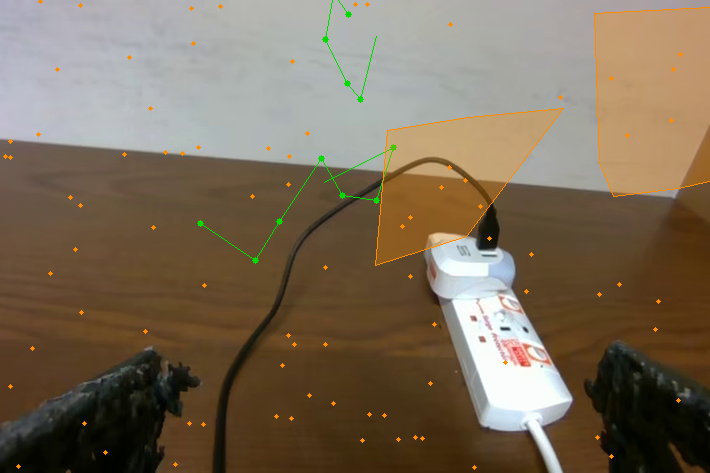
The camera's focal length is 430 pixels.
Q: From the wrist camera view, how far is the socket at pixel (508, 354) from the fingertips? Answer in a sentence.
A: I estimate 236mm.
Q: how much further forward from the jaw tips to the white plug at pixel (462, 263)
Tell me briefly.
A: Roughly 235mm ahead of the tips.
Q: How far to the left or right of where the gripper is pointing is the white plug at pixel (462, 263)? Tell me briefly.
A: Close to 71mm to the right.
